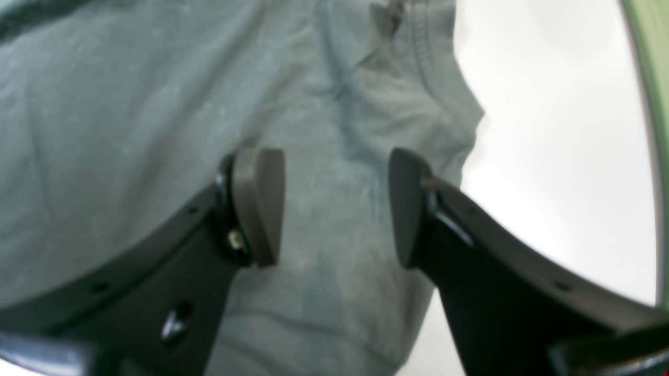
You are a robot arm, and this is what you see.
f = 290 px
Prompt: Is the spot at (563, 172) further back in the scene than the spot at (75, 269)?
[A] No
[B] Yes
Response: B

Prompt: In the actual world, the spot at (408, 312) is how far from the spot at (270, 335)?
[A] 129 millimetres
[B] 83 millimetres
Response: B

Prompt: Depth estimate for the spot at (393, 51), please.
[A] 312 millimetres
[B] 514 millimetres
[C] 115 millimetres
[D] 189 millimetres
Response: D

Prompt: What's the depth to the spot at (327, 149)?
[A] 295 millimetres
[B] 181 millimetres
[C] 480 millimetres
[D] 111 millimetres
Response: B

